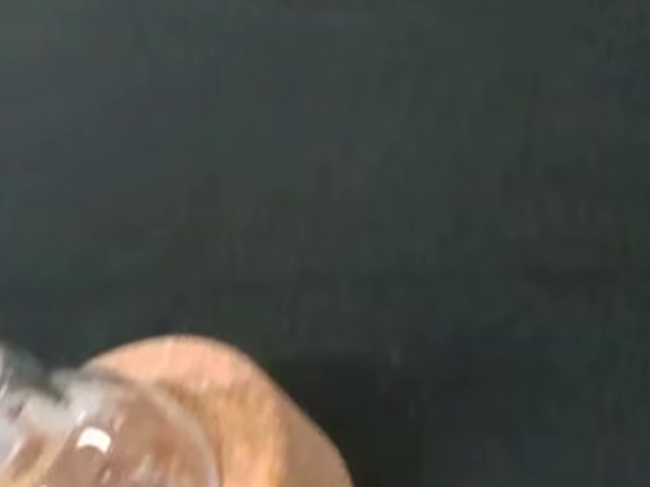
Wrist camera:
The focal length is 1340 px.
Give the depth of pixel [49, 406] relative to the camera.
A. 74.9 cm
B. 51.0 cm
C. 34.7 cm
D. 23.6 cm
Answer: D
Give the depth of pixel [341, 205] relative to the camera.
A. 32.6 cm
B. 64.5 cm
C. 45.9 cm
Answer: A
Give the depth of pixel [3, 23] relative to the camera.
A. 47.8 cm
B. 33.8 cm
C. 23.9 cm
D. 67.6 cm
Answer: A
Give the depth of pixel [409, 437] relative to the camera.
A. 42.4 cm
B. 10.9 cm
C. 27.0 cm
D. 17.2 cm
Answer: C
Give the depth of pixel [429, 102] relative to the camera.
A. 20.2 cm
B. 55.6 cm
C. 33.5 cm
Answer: C
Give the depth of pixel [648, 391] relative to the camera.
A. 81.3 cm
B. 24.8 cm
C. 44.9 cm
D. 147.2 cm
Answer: B
